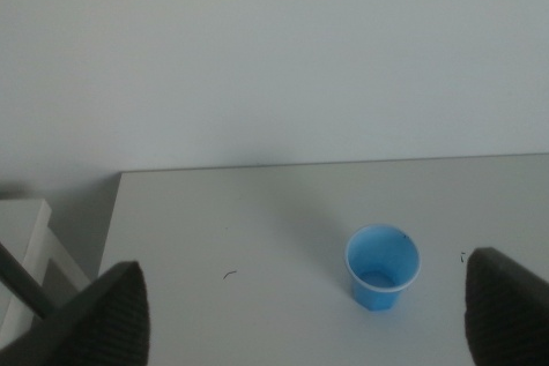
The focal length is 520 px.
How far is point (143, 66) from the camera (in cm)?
53.1
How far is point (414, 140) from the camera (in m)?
0.63
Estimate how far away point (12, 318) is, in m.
0.56
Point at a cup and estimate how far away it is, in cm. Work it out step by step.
Position in the image: (381, 267)
Edges: (381, 225), (381, 311)
Size in pixels = 311 - 225 = 86 px
True size: about 9.0 cm
Distance from the camera = focal length * true size / size in pixels = 520 * 9.0 / 86 = 54.4 cm
